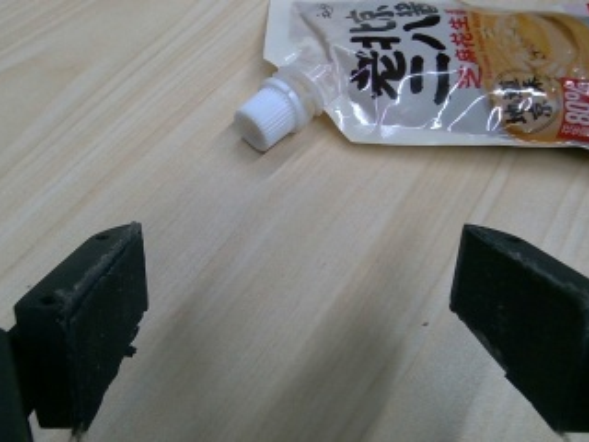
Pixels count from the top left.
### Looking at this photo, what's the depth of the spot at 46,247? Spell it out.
Five inches

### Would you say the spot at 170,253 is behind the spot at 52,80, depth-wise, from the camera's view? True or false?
False

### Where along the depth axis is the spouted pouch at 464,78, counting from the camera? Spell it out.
Six inches

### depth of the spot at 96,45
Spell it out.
Six inches

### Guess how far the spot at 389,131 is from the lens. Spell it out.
Six inches

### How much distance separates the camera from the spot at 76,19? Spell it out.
Seven inches

